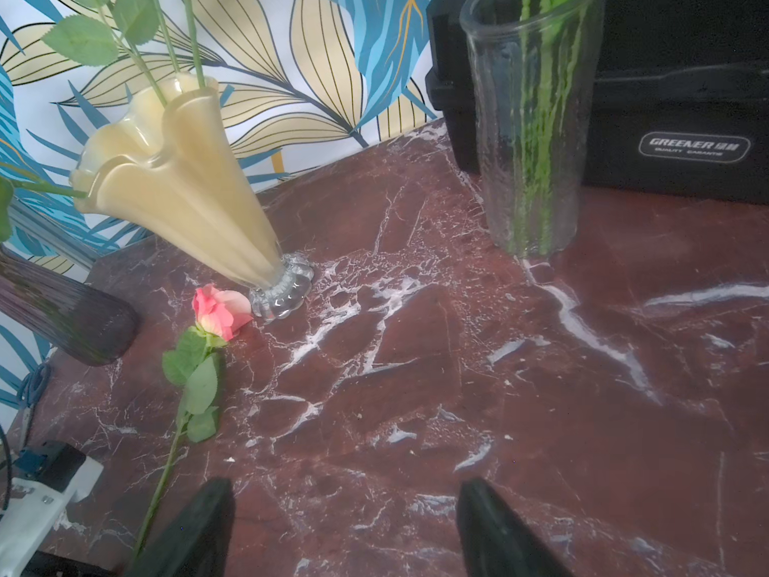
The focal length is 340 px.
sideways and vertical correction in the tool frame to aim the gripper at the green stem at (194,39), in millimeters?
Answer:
left by 109 mm, up by 134 mm
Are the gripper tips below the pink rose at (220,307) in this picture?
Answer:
yes
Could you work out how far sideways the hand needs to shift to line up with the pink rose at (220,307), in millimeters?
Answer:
left by 148 mm
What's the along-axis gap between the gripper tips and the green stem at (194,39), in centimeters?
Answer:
roughly 23.3 cm
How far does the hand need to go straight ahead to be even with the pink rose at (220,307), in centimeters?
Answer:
roughly 29.9 cm
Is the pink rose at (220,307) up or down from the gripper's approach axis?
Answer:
down
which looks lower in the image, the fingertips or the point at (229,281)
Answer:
the fingertips
